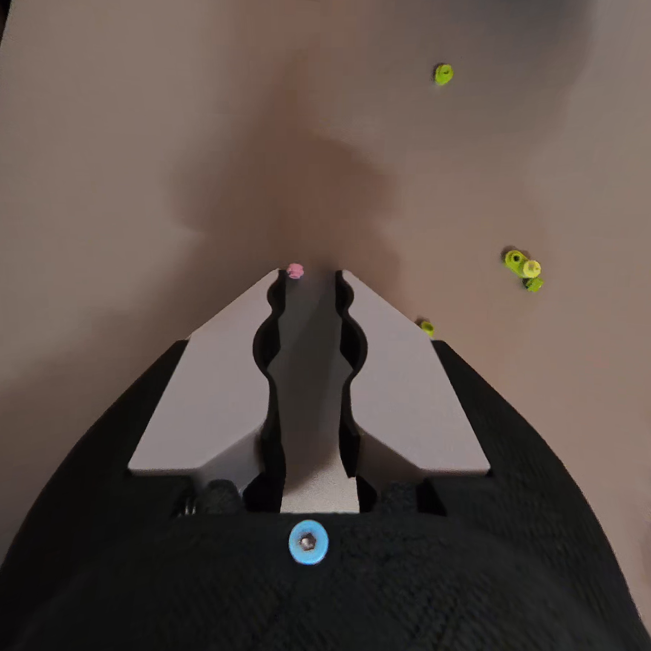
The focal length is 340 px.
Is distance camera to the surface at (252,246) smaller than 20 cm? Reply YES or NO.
YES
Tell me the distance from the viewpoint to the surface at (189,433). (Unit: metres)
0.071 m
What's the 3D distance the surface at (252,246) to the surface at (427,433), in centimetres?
11.3 cm
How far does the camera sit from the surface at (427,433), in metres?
0.073 m
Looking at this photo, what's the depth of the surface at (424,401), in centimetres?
7.9 cm
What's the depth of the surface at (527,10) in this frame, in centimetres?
15.0 cm
